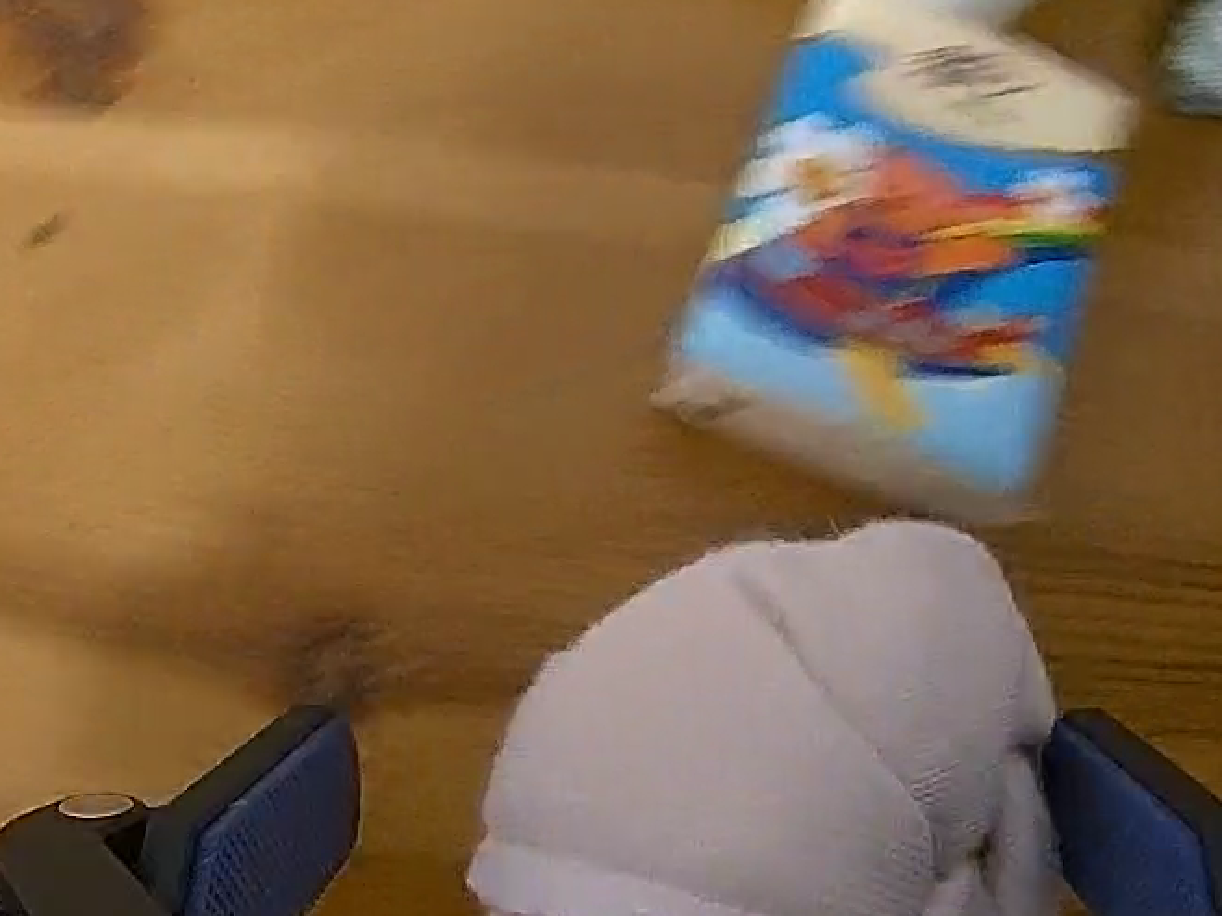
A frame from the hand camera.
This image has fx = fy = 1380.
Scanning the photo from its left edge to its right, does the centre come before or after the blue cartoon tissue pack?

before

Is `depth(the rolled beige sock ball) - depth(the blue cartoon tissue pack)` negative or positive?

negative

If an ultrasonic sensor beside the lens pinged both, which echo would return last: the rolled beige sock ball or the blue cartoon tissue pack?

the blue cartoon tissue pack

